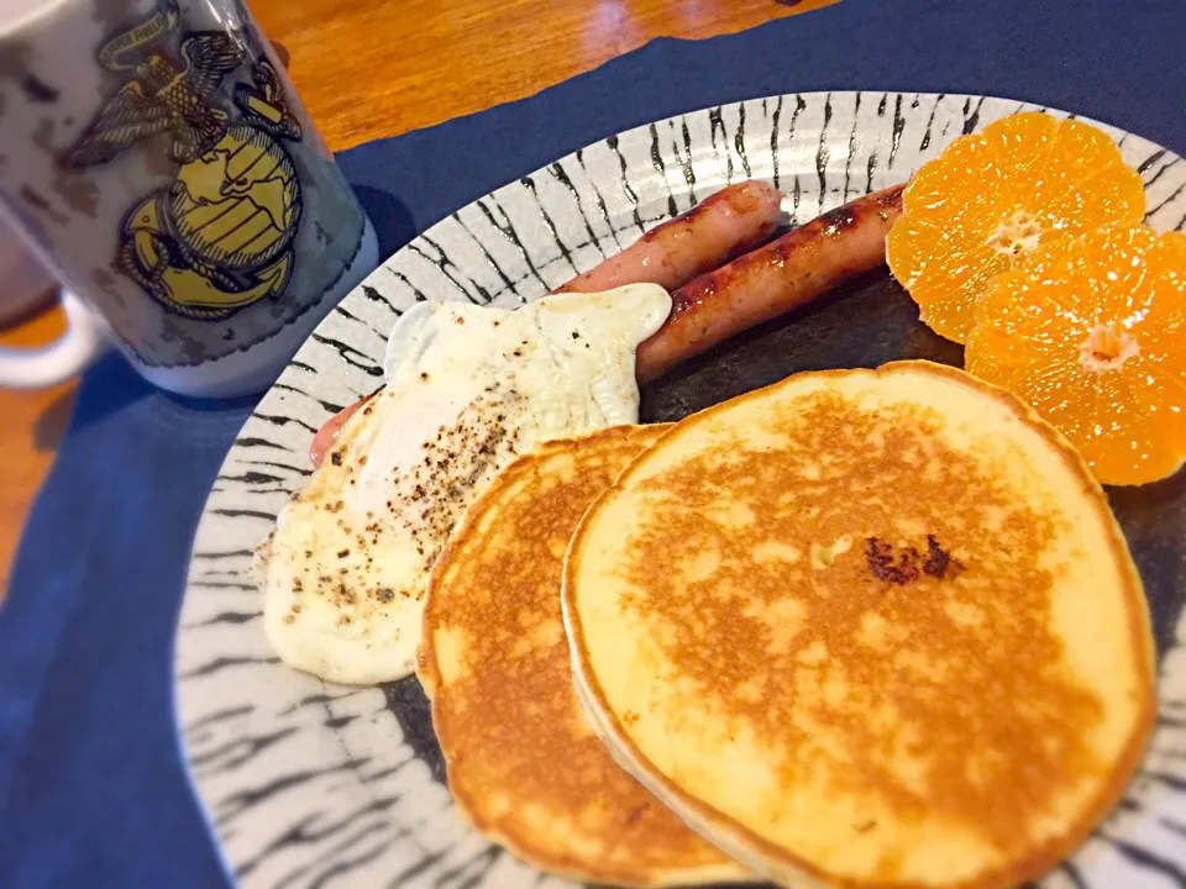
Q: How far do you reckon the fried egg at [436, 466] is from the surface at [377, 720] in millimetres? Format: JSON
A: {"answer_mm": 57}
Q: Depth difference? the fried egg at [436, 466] vs. the surface at [832, 558]. I need it in millimetres. Format: JSON
A: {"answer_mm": 35}
Q: Judging from the image, how far is the surface at [1155, 173] from the surface at [832, 558] in millimetres? Format: JSON
A: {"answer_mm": 118}
Q: Work out how far the surface at [215, 272] is from the camera's viewpoint. I need it in millimetres. Format: JSON
A: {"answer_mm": 233}
